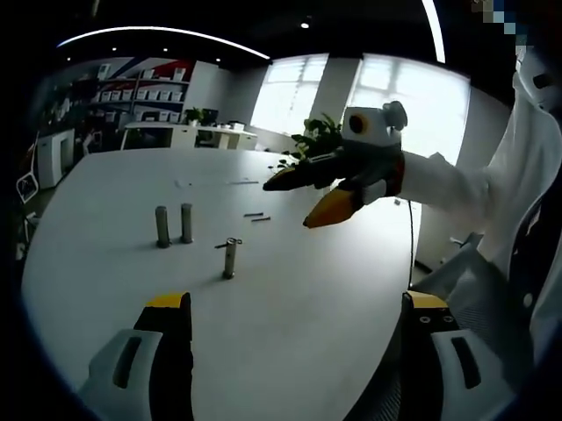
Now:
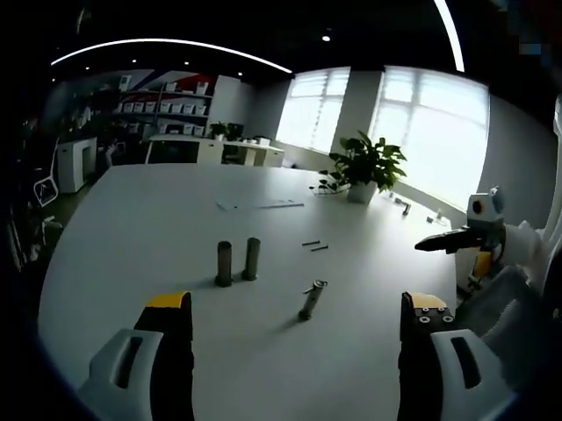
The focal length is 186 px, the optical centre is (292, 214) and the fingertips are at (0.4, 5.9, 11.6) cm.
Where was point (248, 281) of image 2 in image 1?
[185, 244]
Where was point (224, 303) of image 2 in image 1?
[160, 262]
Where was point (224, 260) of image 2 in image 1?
[162, 224]
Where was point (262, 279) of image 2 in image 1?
[195, 242]
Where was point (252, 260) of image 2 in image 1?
[187, 224]
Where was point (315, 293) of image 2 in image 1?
[230, 250]
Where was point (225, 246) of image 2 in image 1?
[161, 211]
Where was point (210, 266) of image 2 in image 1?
[153, 231]
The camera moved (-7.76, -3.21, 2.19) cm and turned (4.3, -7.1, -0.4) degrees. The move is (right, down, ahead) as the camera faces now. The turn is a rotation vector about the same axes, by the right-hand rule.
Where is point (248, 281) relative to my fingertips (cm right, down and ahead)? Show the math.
Match in image 1: (185, 244)
Lens distortion: too large to triangulate
Estimated depth ≈ 26.5 cm
Right of the camera ≈ -6.7 cm
Down from the camera ≈ 10.4 cm
From the fingertips = (right, down, depth) - fingertips = (-6.7, 10.4, 26.5) - (0.4, 5.9, 11.6) = (-7.1, 4.5, 14.9) cm
Is that point where the fingertips would close? no
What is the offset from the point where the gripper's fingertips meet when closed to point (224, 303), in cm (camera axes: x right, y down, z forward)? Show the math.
Match in image 1: (160, 262)
Lens distortion: too large to triangulate
Estimated depth ≈ 21.3 cm
Right of the camera ≈ -9.0 cm
Down from the camera ≈ 11.9 cm
From the fingertips = (right, down, depth) - fingertips = (-9.0, 11.9, 21.3) - (0.4, 5.9, 11.6) = (-9.4, 6.0, 9.7) cm
Is that point where the fingertips would close? no
